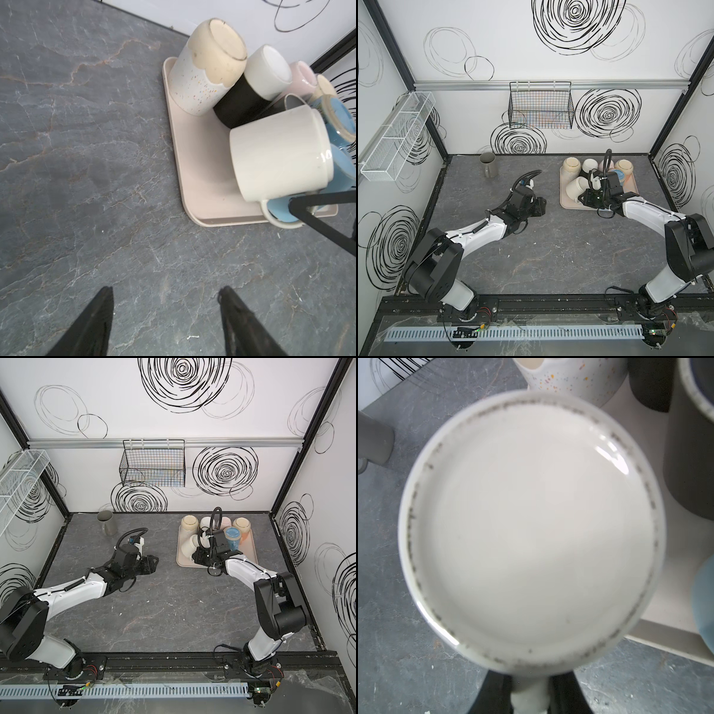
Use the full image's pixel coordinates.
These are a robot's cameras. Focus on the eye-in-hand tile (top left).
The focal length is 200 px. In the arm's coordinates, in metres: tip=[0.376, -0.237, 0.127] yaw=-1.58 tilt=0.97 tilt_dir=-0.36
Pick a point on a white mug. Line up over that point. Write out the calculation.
White mug: pixel (282, 157)
Where the gripper would land: (108, 287)
Gap right in the image ≈ 0.124 m
Gap up in the image ≈ 0.103 m
Image right, in the arm's axes = (cos(yaw), sin(yaw)) = (cos(-1.58), sin(-1.58)) = (-0.009, -1.000)
Image up, in the arm's axes = (-sin(yaw), cos(yaw)) = (1.000, -0.009)
Move = gap right * image right + gap up * image up = 0.124 * (-0.009, -1.000) + 0.103 * (1.000, -0.009) = (0.102, -0.125) m
Goal = tip + move = (0.376, -0.237) + (0.102, -0.125) = (0.478, -0.362) m
Length of the move = sqrt(0.102^2 + (-0.125)^2) = 0.161 m
Already lined up (within 0.02 m)? 0.161 >= 0.02, so no
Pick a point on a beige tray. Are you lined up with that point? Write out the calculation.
Beige tray: pixel (202, 166)
Where the gripper would land: (108, 287)
Gap right in the image ≈ 0.121 m
Gap up in the image ≈ 0.148 m
Image right, in the arm's axes = (cos(yaw), sin(yaw)) = (cos(-1.58), sin(-1.58)) = (-0.009, -1.000)
Image up, in the arm's axes = (-sin(yaw), cos(yaw)) = (1.000, -0.009)
Move = gap right * image right + gap up * image up = 0.121 * (-0.009, -1.000) + 0.148 * (1.000, -0.009) = (0.147, -0.122) m
Goal = tip + move = (0.376, -0.237) + (0.147, -0.122) = (0.523, -0.359) m
Length of the move = sqrt(0.147^2 + (-0.122)^2) = 0.191 m
Lined up (within 0.02 m)? 0.191 >= 0.02, so no
